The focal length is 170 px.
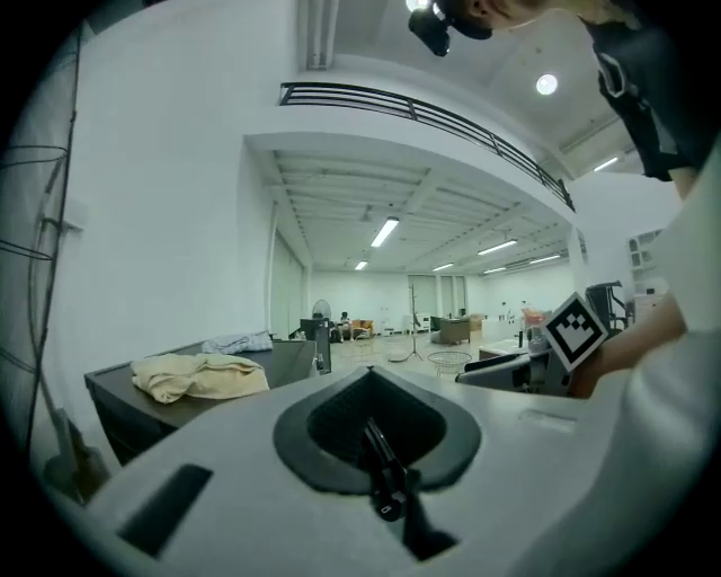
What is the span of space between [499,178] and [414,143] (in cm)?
116.1

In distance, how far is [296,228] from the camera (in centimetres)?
325.9

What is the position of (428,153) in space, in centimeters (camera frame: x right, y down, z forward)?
(62.5, -128.6, 132.9)

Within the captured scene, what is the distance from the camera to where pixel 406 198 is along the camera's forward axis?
248.0cm

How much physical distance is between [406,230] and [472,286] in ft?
13.329

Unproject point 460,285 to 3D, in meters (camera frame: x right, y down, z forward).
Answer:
(3.622, -0.066, 5.885)

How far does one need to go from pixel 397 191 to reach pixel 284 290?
2.873m

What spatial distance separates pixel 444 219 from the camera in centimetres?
300.8

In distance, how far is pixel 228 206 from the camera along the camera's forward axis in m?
1.029

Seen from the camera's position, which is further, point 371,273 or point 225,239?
point 371,273

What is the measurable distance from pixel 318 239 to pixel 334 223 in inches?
37.05

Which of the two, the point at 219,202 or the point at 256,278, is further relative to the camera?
the point at 256,278

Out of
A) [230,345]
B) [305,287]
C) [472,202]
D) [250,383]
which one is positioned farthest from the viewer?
[305,287]

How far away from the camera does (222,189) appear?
0.912 meters

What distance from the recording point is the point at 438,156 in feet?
4.399

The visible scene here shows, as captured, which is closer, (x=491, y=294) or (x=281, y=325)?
(x=281, y=325)

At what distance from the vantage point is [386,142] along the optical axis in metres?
1.234

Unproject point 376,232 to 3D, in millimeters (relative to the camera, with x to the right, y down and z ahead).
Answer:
(302, -1250, 3764)

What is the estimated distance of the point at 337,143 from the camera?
1.244 meters

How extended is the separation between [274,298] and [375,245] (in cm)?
230.1

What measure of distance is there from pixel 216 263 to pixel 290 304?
309.1 cm

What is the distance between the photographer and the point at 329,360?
301.2 cm

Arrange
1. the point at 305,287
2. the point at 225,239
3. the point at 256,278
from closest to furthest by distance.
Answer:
1. the point at 225,239
2. the point at 256,278
3. the point at 305,287
